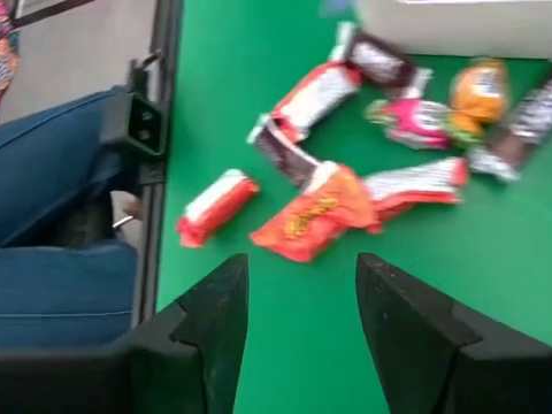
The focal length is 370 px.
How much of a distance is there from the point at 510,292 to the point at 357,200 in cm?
10.2

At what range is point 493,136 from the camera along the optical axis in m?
0.228

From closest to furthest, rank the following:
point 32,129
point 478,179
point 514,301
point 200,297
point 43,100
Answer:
point 200,297, point 514,301, point 478,179, point 32,129, point 43,100

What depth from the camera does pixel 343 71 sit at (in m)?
0.272

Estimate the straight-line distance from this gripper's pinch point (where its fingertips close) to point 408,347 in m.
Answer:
0.040

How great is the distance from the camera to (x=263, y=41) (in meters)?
0.329

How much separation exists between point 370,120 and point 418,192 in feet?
0.253

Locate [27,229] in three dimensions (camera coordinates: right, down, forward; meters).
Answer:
(-0.391, 0.035, 0.573)

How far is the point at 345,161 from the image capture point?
274mm

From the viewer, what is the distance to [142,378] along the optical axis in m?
0.035

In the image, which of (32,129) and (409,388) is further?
(32,129)

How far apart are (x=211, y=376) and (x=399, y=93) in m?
0.245

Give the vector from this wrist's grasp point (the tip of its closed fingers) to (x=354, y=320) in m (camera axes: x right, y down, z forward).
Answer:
(0.043, 0.055, 0.134)

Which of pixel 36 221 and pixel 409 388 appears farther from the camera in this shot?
pixel 36 221

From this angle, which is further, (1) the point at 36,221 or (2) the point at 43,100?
(2) the point at 43,100

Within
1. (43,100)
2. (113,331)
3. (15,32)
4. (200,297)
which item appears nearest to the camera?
(200,297)

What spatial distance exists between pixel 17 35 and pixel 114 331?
2045 millimetres

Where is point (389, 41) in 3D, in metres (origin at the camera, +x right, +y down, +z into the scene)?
(0.081, -0.118, 0.269)

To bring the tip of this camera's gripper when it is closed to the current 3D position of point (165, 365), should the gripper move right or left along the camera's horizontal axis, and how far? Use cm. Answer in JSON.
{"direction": "left", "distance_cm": 2.0}

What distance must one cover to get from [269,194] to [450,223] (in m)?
0.127

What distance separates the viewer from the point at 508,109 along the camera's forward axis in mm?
235

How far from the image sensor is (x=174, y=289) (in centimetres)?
29.5

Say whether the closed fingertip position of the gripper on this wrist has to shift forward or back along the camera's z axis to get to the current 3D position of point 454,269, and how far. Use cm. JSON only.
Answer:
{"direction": "forward", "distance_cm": 12.2}

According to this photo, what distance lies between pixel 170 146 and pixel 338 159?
0.500 ft

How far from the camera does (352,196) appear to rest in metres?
0.242

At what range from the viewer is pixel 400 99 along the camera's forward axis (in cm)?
25.9

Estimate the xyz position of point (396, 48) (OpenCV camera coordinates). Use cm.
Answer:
(8.8, -11.6, 27.5)
